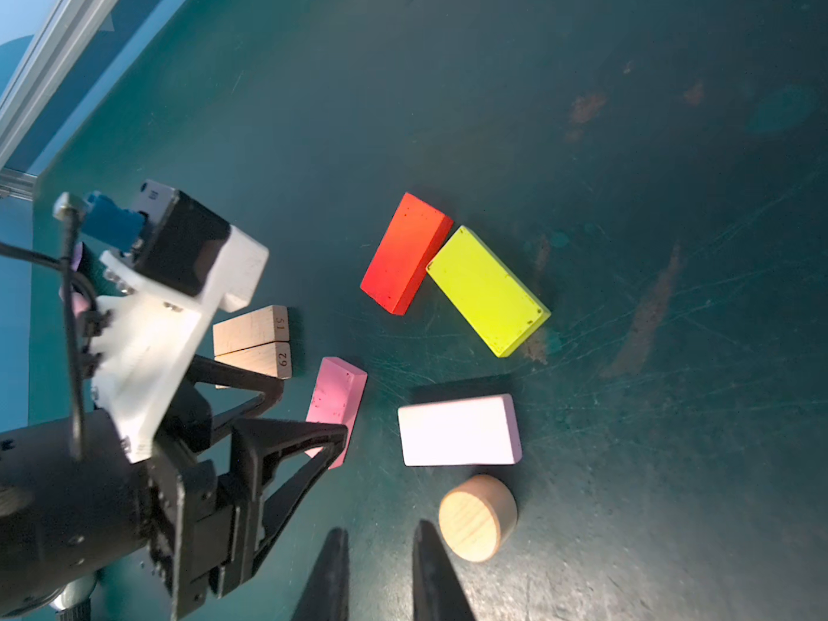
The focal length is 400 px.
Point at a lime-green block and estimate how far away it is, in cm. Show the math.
Location: (482, 288)
Endpoints: (441, 249), (527, 337)
Span in the image = √((527 - 441)² + (337 - 249)²) = 123 px
Actual span ≈ 6.1 cm
Distance from the camera = focal length × actual span / span in the image = 400 × 6.1 / 123 = 19.8 cm
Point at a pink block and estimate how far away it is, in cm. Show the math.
Location: (341, 381)
Endpoints: (313, 393), (358, 406)
Span in the image = √((358 - 313)² + (406 - 393)²) = 47 px
Actual span ≈ 3.1 cm
Distance from the camera = focal length × actual span / span in the image = 400 × 3.1 / 47 = 26.4 cm
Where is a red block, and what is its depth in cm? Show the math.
Location: (420, 224)
Endpoints: (380, 243), (426, 267)
Span in the image = √((426 - 380)² + (267 - 243)²) = 52 px
Actual span ≈ 3.1 cm
Distance from the camera = focal length × actual span / span in the image = 400 × 3.1 / 52 = 23.8 cm
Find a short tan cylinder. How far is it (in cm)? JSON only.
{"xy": [479, 507], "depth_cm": 17.7}
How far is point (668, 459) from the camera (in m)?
0.16
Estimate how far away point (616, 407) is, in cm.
17.4
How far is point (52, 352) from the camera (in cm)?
59.4
